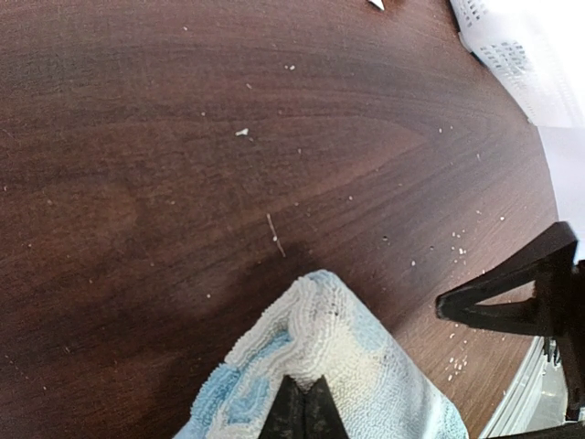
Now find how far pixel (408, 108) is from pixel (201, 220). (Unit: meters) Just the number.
0.16

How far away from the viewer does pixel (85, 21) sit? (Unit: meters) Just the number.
0.08

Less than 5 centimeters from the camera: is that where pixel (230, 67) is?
Nope.

